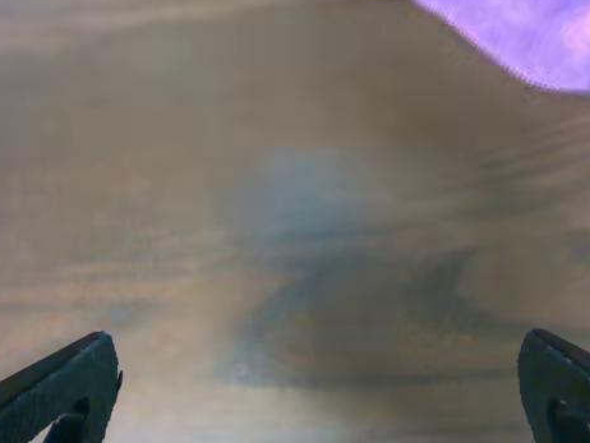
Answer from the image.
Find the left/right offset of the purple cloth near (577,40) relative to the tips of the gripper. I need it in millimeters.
Estimate: 149 mm right.
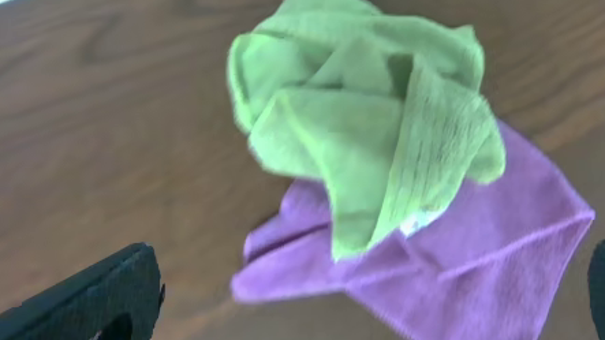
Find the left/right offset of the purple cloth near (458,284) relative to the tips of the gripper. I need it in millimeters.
Estimate: 62 mm right.
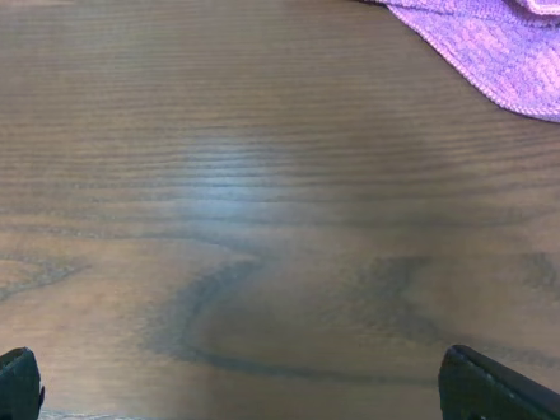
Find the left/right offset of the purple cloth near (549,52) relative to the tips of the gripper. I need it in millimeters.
Estimate: 178 mm right.
